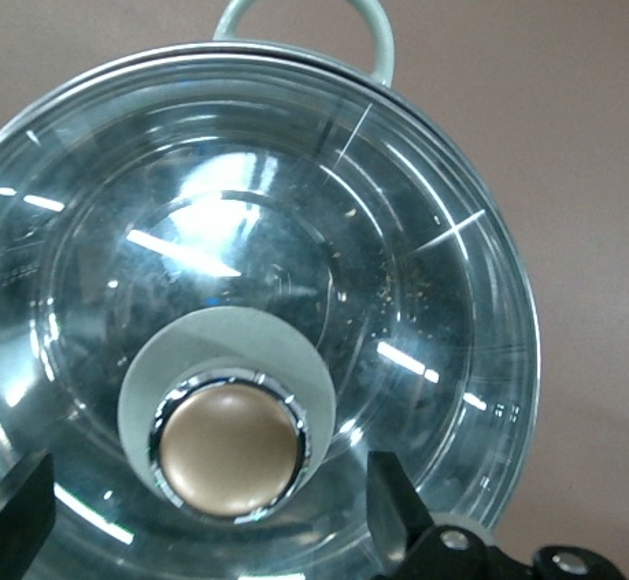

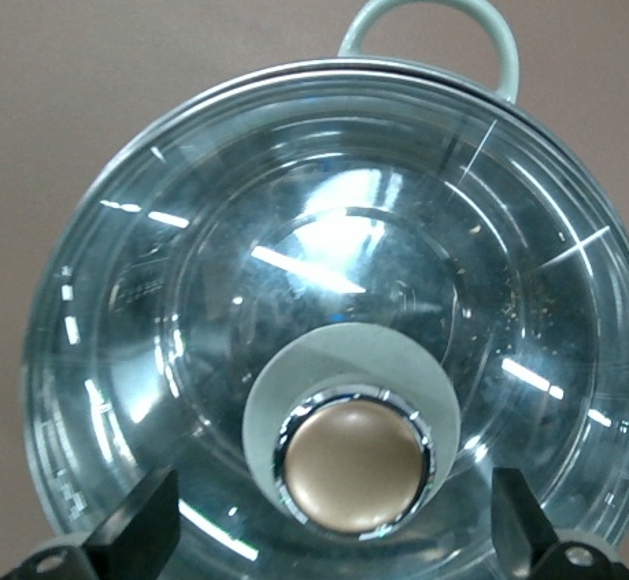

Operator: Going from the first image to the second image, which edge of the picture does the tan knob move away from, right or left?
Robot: left
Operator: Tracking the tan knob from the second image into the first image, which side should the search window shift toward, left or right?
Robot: left
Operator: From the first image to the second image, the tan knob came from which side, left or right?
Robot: left
